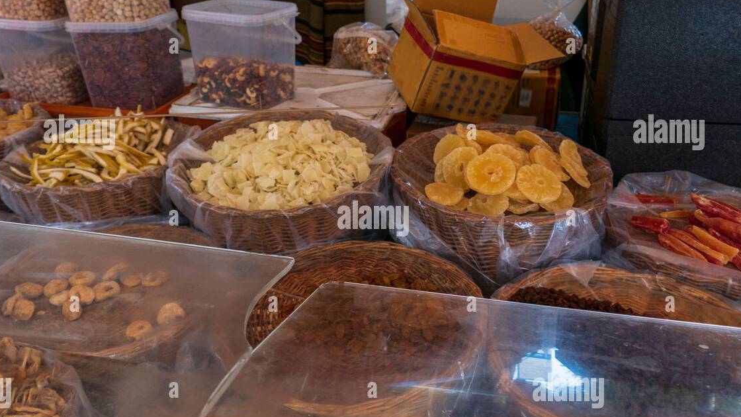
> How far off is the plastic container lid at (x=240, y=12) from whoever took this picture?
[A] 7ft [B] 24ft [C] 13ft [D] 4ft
[A]
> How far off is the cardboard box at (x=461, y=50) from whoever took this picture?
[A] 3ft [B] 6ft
[B]
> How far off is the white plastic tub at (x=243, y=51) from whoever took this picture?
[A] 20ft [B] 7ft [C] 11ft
[B]
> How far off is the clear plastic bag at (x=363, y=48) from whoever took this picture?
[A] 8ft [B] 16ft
[A]
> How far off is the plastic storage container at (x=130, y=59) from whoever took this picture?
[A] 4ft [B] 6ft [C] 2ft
[B]
